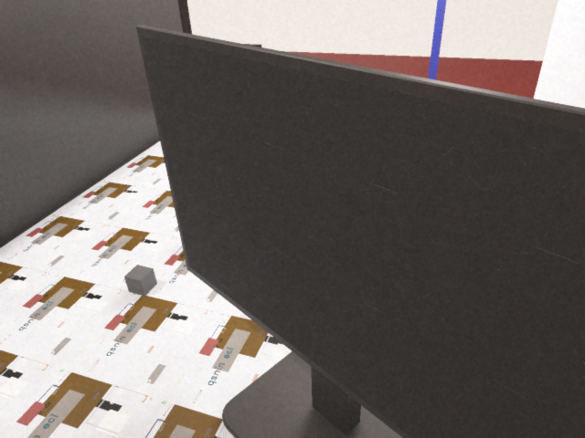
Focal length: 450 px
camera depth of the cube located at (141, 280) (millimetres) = 738
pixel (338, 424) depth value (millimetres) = 524
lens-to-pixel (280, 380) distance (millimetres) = 590
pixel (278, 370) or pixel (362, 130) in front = pixel (362, 130)
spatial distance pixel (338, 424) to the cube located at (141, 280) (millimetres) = 396
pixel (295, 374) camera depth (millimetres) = 597
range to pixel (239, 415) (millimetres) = 549
